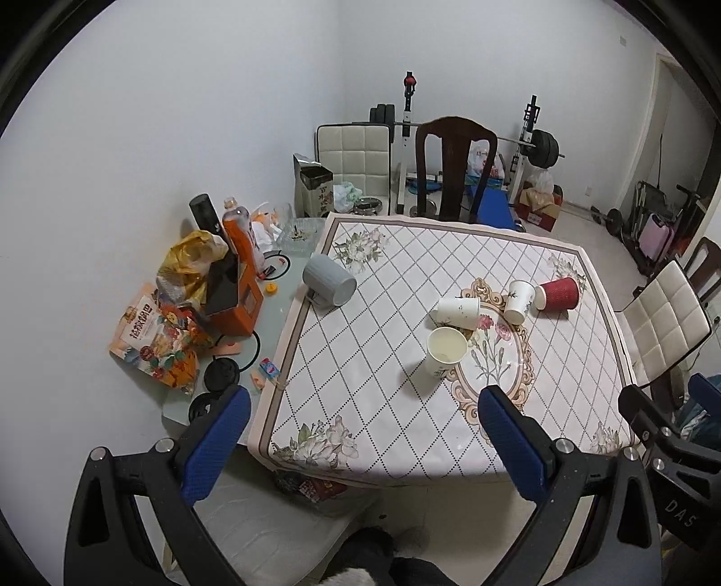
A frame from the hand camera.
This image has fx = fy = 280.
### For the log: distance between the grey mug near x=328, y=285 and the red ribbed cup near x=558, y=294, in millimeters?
roughly 549 millimeters

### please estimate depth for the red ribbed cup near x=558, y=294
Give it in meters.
I'd estimate 0.551 meters.

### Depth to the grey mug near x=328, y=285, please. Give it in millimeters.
The camera is 584 millimeters from the grey mug near x=328, y=285.

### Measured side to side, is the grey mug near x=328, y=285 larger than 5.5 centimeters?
Yes.

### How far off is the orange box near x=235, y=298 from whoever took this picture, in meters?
It's roughly 0.496 meters from the lens.

